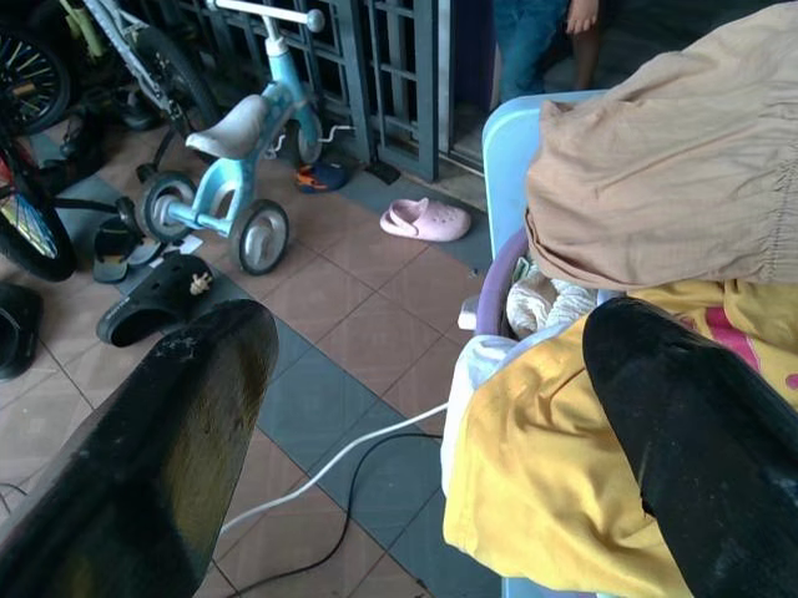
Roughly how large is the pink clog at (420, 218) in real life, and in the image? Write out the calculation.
True size ≈ 20.4 cm
Endpoints: (384, 213), (470, 226)
Apparent size = sqrt((470 - 384)^2 + (226 - 213)^2) = 87 px
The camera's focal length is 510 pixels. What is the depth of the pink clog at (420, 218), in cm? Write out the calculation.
Depth = focal length * true size / apparent size = 510 * 20.4 / 87 = 119.6 cm
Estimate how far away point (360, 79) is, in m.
1.192
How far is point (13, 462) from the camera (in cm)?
95.1
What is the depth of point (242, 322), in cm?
8.7
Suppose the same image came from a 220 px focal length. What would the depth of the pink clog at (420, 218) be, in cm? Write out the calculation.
Depth = focal length * true size / apparent size = 220 * 20.4 / 87 = 51.6 cm
